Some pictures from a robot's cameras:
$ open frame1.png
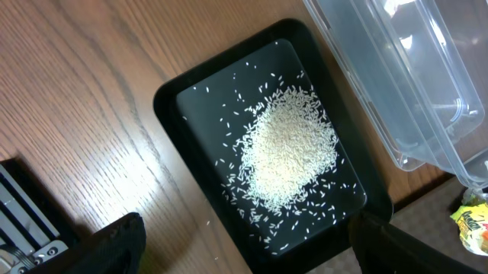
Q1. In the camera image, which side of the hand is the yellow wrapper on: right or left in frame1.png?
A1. right

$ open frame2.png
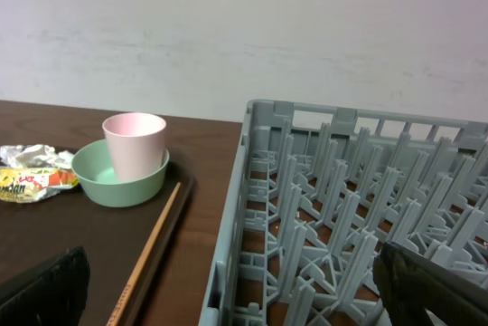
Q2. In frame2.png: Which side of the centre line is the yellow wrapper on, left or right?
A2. left

